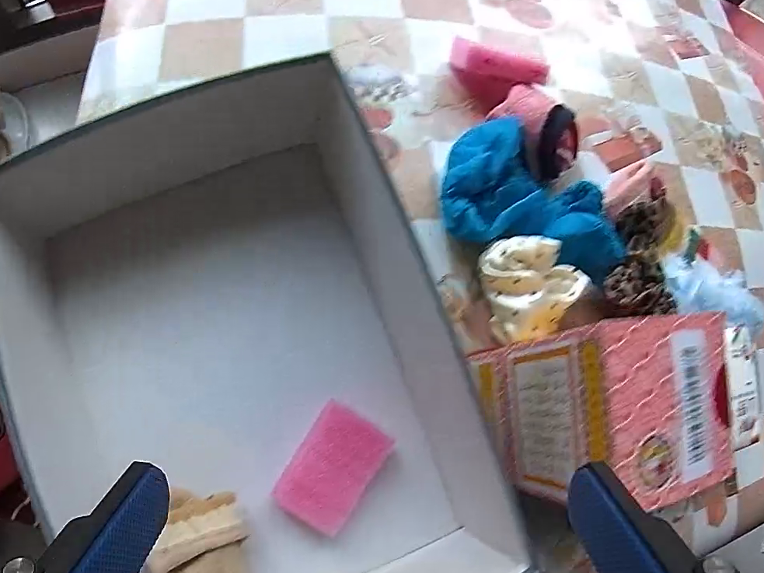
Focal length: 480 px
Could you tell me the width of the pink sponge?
Roughly 4.6 cm
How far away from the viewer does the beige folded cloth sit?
Roughly 22.0 cm
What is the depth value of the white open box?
Roughly 21.5 cm
